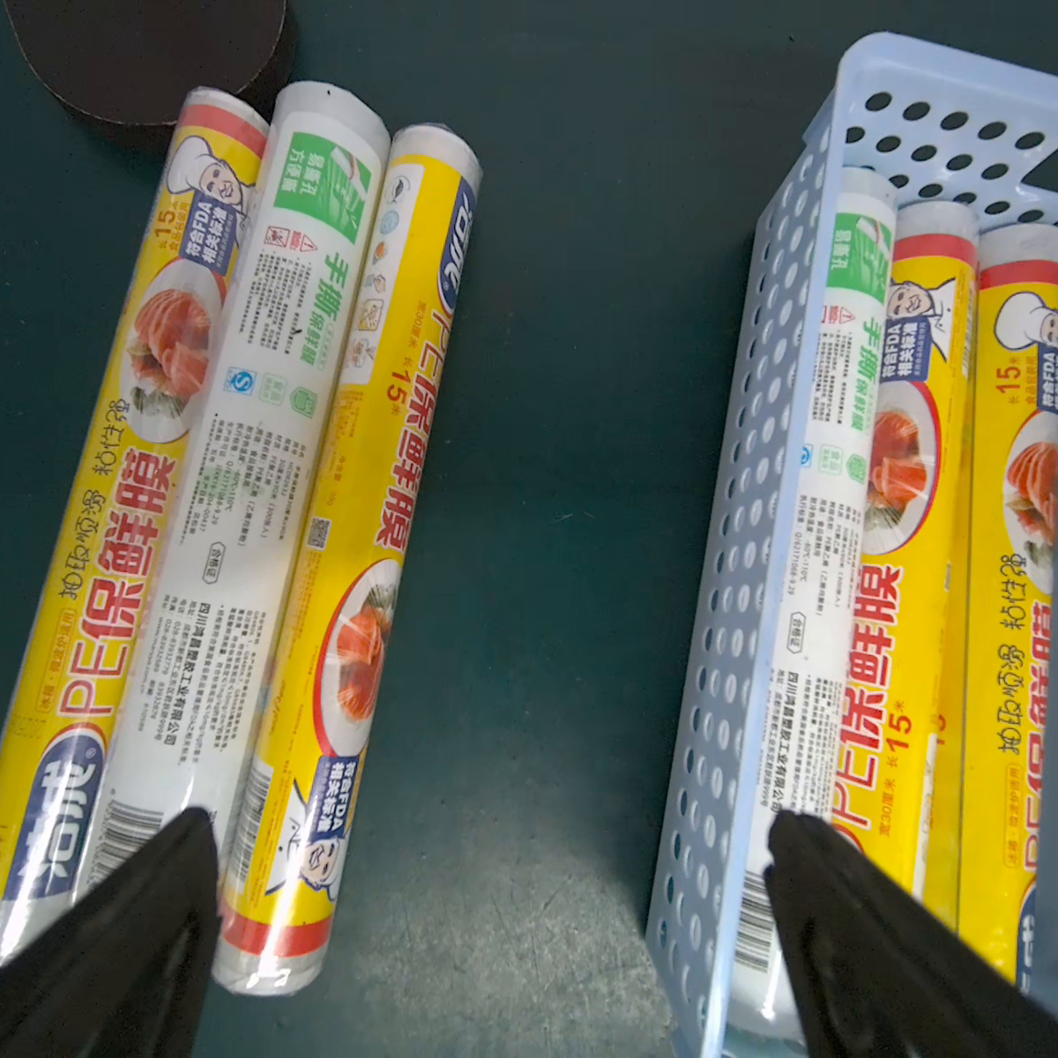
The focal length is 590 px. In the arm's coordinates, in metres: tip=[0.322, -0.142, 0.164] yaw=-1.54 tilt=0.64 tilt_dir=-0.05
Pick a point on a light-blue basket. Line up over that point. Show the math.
Light-blue basket: at (948, 119)
Where the gripper would land: (481, 713)
Gap right in the picture ≈ 0.172 m
Gap up in the picture ≈ 0.207 m
Picture right, in the arm's axes = (cos(yaw), sin(yaw)) = (cos(-1.54), sin(-1.54)) = (0.031, -1.000)
Picture up, in the arm's axes = (-sin(yaw), cos(yaw)) = (1.000, 0.031)
Move = gap right × picture right + gap up × picture up = 0.172 × (0.031, -1.000) + 0.207 × (1.000, 0.031) = (0.212, -0.166) m
New position = tip + move = (0.322, -0.142) + (0.212, -0.166) = (0.534, -0.308) m
Distance to move = √(0.212² + (-0.166)²) = 0.269 m
Lined up before moving (within 0.02 m)? 0.269 ≥ 0.02, so no
